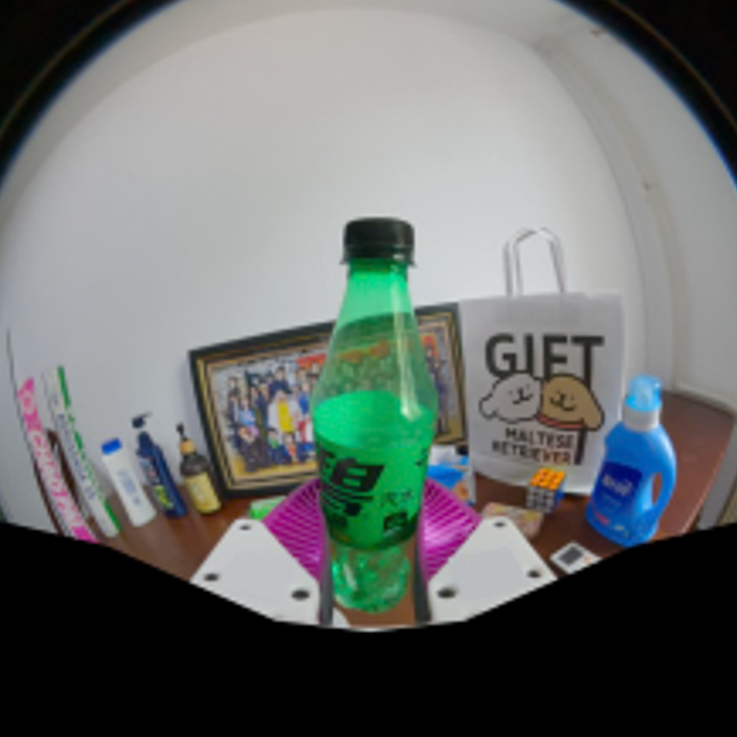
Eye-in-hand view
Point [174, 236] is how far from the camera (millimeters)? 576mm from the camera.
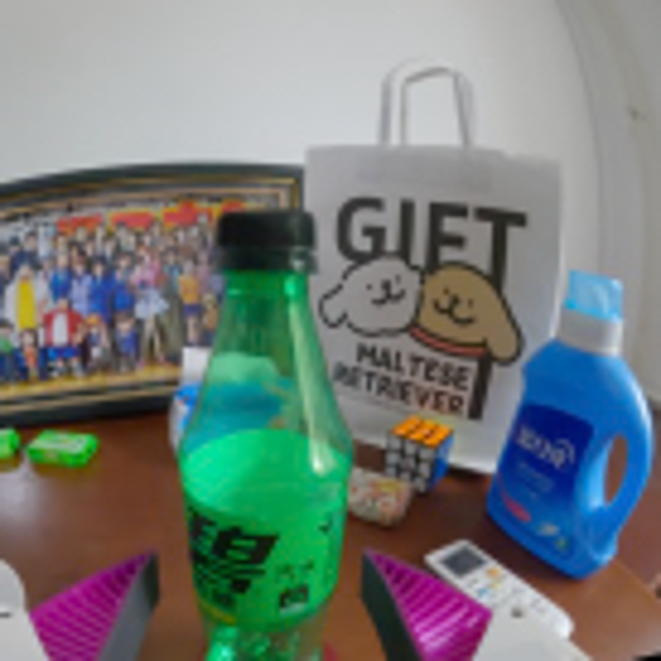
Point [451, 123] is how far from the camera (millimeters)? 789mm from the camera.
